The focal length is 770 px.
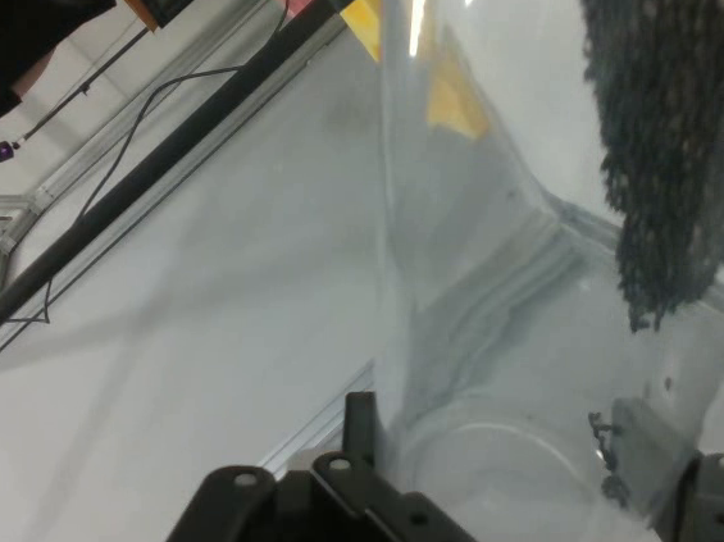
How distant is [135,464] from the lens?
1.362 metres

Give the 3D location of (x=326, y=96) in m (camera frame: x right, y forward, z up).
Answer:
(-0.095, 2.057, 0.461)

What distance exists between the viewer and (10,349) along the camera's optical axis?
2249 mm

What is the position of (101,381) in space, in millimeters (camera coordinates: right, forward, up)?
(-566, 1696, -241)

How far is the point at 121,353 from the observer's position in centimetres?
173.5

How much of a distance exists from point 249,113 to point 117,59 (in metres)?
1.660

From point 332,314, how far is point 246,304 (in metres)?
0.288

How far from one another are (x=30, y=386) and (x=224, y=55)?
1.951 metres

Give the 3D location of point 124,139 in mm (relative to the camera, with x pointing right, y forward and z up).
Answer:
(-1082, 3578, 603)

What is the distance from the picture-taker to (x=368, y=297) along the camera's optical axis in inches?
49.29

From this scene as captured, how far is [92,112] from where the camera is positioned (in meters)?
3.816

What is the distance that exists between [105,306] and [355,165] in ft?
2.651

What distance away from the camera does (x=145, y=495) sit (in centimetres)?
127.4

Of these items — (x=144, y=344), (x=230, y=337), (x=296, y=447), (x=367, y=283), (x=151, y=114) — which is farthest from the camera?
(x=151, y=114)

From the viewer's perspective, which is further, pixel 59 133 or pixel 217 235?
pixel 59 133

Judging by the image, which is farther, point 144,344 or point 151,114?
point 151,114

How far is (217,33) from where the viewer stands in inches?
150.55

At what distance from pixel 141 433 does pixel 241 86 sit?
0.896 meters

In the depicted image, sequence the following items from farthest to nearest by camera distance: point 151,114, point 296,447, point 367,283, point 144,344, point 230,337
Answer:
1. point 151,114
2. point 144,344
3. point 230,337
4. point 367,283
5. point 296,447

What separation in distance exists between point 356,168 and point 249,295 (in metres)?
0.349

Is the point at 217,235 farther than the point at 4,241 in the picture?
No

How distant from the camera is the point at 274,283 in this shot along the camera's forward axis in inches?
58.84

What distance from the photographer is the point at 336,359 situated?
119.0cm
